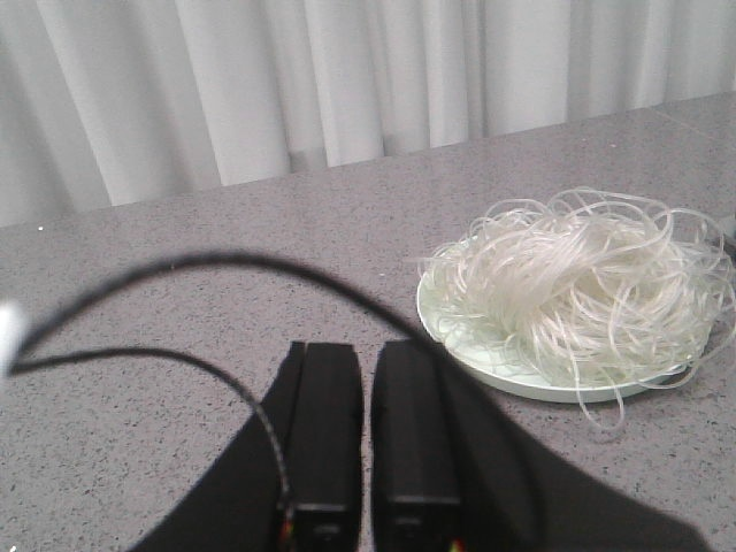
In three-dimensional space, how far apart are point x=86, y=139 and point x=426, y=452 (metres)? 0.686 m or so.
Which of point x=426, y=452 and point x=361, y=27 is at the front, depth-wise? The nearer one is point x=426, y=452.
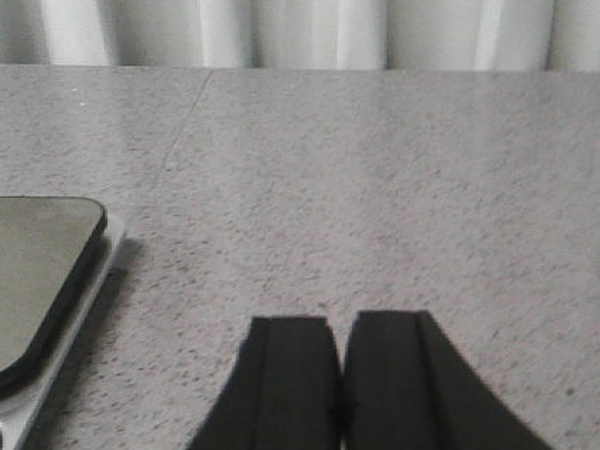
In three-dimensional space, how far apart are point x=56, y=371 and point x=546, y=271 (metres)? 0.264 m or so.
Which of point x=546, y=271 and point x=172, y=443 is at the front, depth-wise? The nearer one is point x=172, y=443.
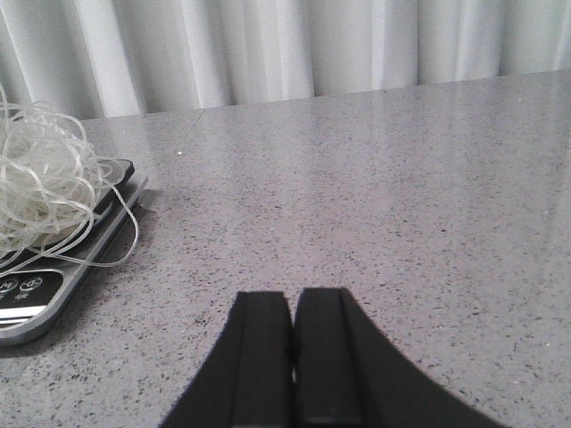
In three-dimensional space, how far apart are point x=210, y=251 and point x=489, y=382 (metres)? 0.187 m or so.
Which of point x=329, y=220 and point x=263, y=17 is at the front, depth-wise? The nearer one is point x=329, y=220.
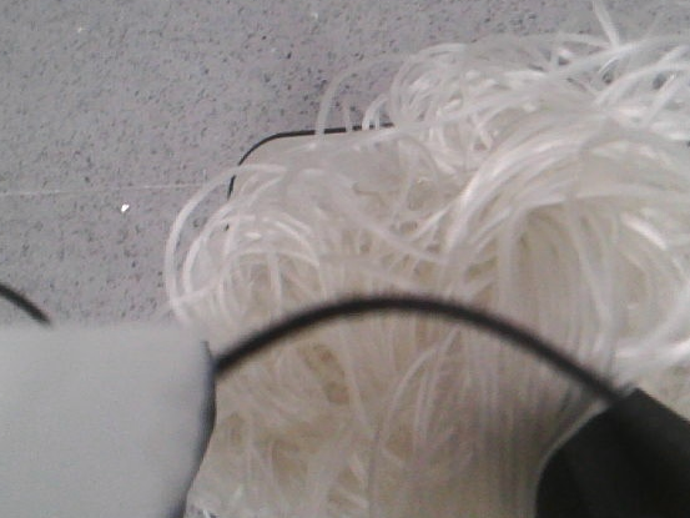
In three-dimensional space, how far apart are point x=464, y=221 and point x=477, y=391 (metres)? 0.033 m or so.
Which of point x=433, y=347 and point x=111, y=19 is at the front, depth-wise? The nearer one is point x=433, y=347.
